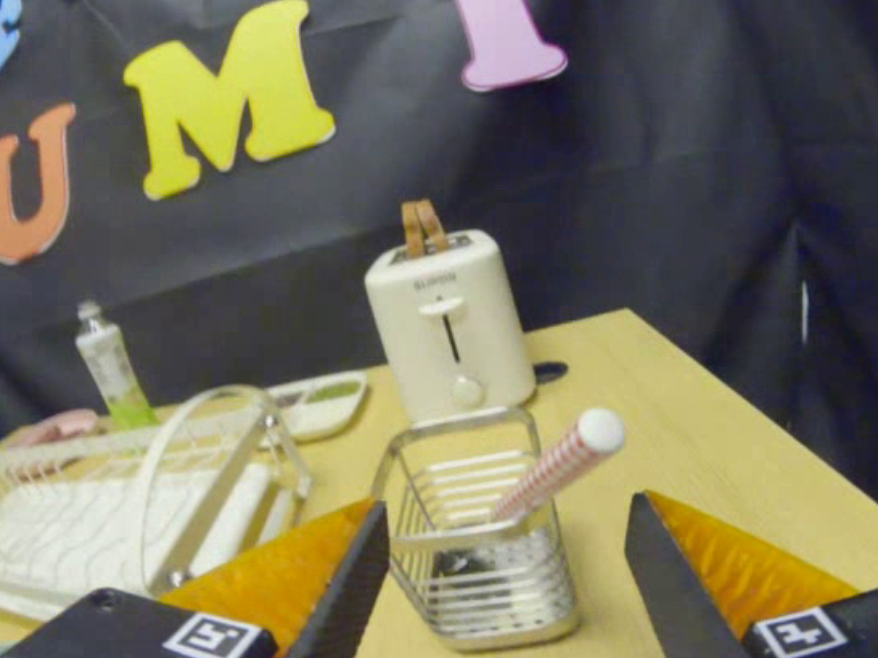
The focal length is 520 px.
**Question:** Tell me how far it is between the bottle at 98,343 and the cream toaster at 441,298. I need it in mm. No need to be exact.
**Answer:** About 427 millimetres.

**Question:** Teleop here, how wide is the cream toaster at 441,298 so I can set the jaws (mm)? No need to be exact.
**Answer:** About 115 millimetres.

